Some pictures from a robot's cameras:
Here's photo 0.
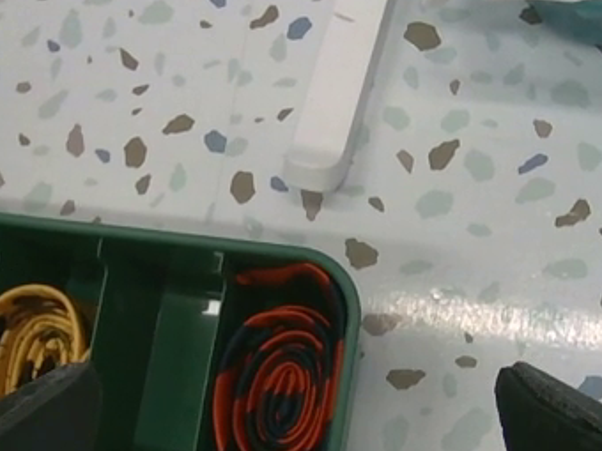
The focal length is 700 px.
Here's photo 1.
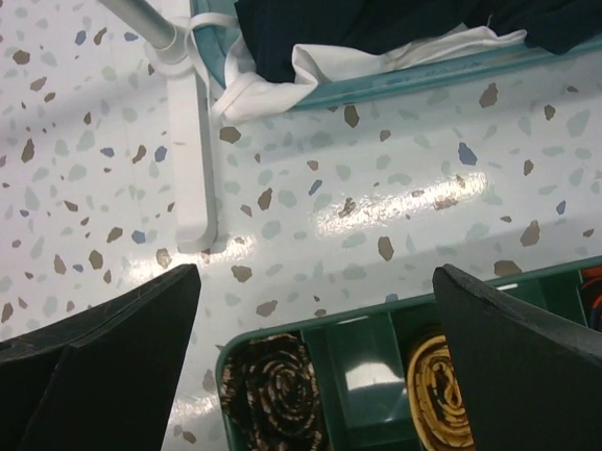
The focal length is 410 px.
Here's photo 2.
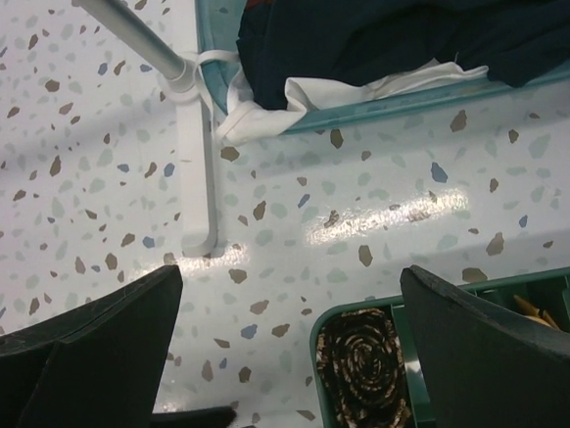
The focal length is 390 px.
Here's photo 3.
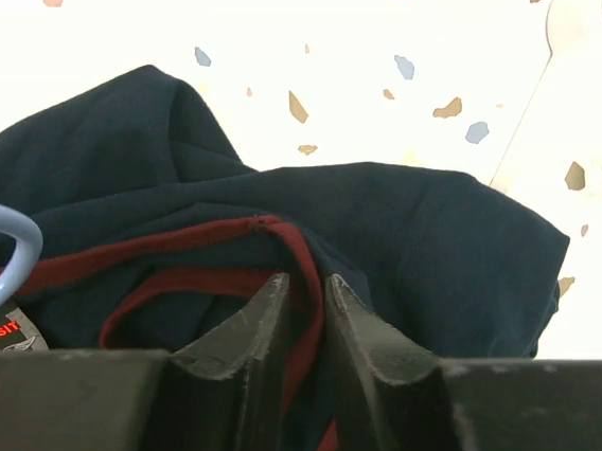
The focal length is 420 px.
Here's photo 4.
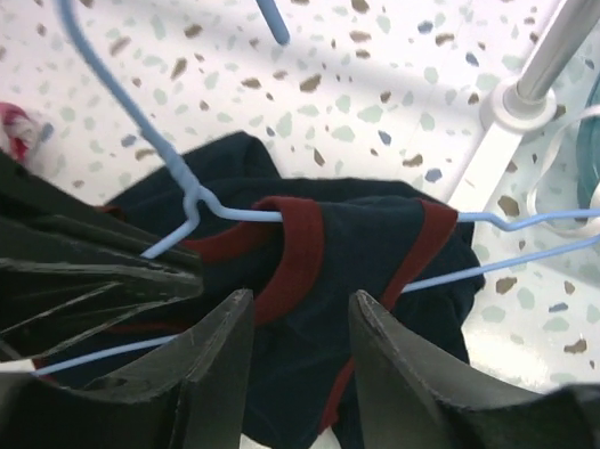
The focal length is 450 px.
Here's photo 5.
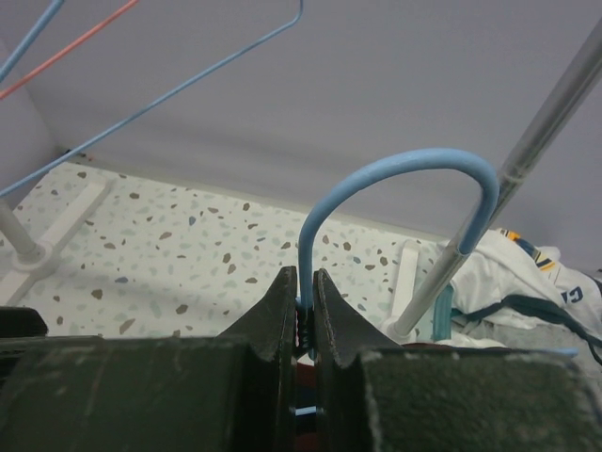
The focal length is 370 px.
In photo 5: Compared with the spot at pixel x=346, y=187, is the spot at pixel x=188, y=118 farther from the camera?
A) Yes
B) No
A
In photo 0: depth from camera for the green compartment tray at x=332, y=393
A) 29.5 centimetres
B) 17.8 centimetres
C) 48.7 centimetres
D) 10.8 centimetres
A
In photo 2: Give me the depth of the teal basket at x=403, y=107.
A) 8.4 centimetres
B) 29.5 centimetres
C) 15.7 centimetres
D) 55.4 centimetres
B
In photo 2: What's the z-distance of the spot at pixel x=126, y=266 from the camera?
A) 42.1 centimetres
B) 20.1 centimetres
A
